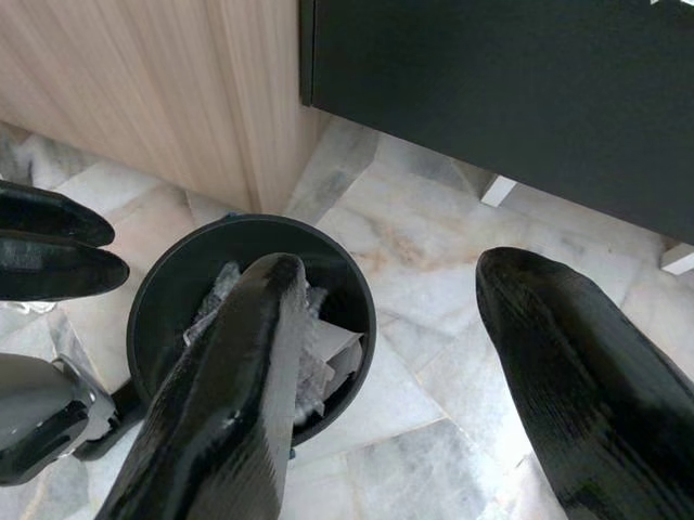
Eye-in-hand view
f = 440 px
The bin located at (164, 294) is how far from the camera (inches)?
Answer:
22.1 inches
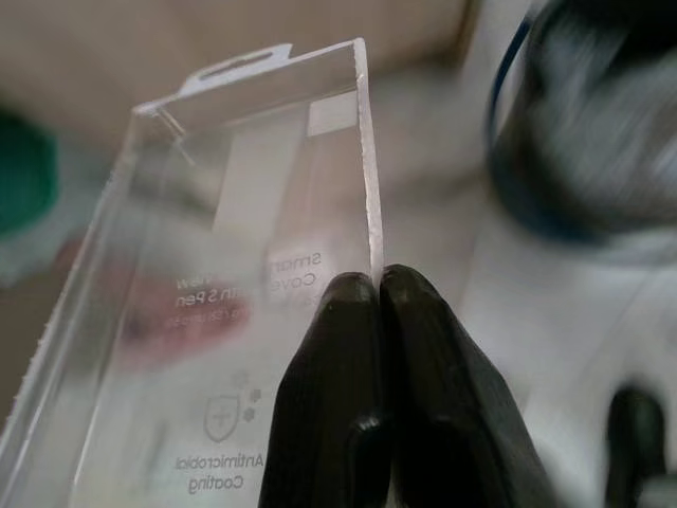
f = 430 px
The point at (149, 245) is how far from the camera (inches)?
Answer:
6.2 inches
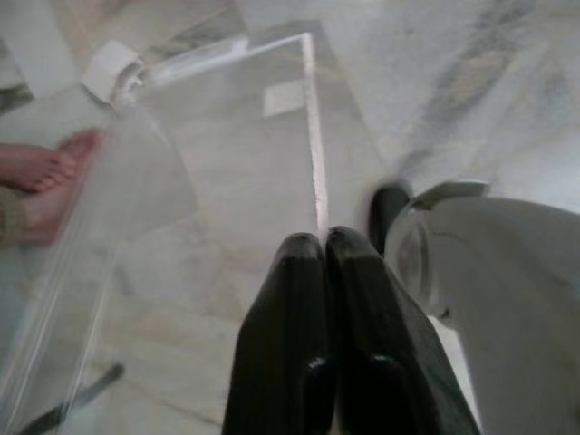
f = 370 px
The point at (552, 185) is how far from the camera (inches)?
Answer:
23.3 inches
